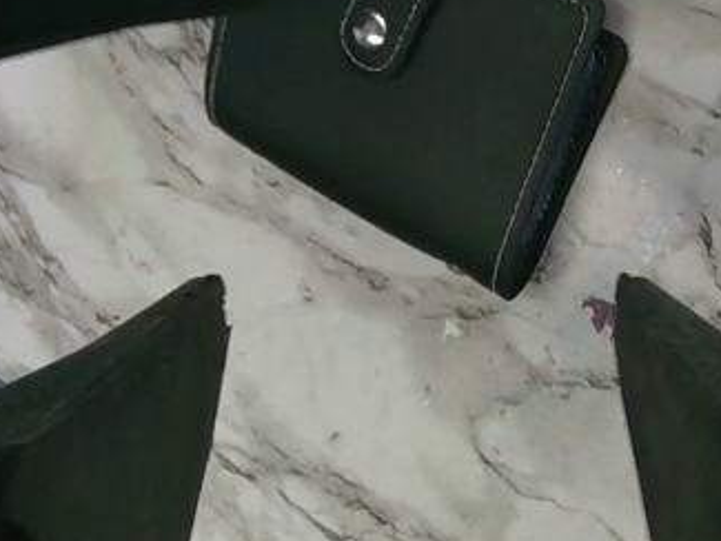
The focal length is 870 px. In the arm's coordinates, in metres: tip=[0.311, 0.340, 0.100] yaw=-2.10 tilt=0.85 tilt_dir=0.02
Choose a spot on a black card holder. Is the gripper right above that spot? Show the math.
Black card holder: at (429, 78)
Going straight down, the gripper lands at: (594, 211)
Error right in the picture ≈ -0.036 m
Error up in the picture ≈ 0.034 m
Picture right, in the arm's axes = (cos(yaw), sin(yaw)) = (cos(-2.10), sin(-2.10)) = (-0.505, -0.863)
Picture up, in the arm's axes = (-sin(yaw), cos(yaw)) = (0.863, -0.505)
Move = error right × picture right + error up × picture up = -0.036 × (-0.505, -0.863) + 0.034 × (0.863, -0.505) = (0.048, 0.014) m
New position = tip + move = (0.311, 0.340) + (0.048, 0.014) = (0.359, 0.354) m
Length of the move = √(0.048² + 0.014²) = 0.050 m
Lined up (within 0.02 m)? 0.050 ≥ 0.02, so no
